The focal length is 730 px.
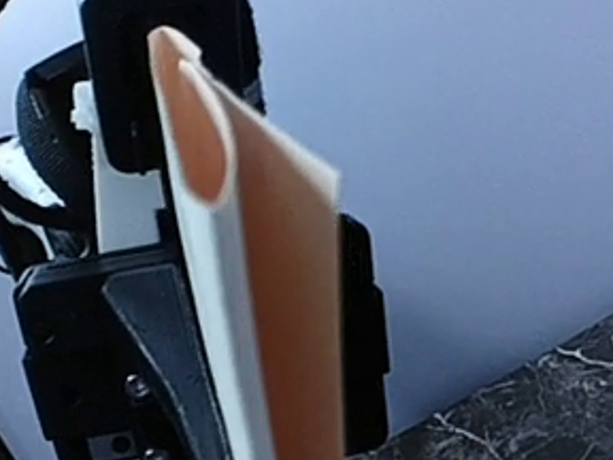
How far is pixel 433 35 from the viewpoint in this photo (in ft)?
2.630

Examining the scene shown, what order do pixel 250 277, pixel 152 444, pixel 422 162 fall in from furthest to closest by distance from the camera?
pixel 422 162
pixel 152 444
pixel 250 277

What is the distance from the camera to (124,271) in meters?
0.181

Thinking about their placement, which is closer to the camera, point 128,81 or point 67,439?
point 128,81

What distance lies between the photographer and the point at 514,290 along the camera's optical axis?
84.3 centimetres

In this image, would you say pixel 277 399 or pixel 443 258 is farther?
pixel 443 258

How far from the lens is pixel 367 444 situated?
0.212 metres

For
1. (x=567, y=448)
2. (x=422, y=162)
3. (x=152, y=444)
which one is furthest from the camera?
(x=422, y=162)

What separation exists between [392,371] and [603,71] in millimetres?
450

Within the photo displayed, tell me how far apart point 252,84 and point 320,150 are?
24.24 inches

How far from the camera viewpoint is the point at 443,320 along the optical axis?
32.79 inches

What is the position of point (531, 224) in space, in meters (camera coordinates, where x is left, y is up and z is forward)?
(-0.266, 0.008, 0.840)

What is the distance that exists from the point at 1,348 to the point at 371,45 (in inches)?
21.01

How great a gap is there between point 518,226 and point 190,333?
0.730 m

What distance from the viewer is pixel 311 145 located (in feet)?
2.606

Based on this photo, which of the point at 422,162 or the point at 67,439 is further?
the point at 422,162

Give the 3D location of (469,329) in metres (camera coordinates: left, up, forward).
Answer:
(-0.191, -0.116, 0.839)

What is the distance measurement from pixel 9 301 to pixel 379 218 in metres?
0.427

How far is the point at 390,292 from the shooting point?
0.822 metres

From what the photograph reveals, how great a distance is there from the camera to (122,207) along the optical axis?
0.201 m

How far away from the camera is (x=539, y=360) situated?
79.6 cm

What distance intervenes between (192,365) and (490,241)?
2.363 ft

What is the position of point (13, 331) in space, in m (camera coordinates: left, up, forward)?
(0.332, -0.109, 0.776)
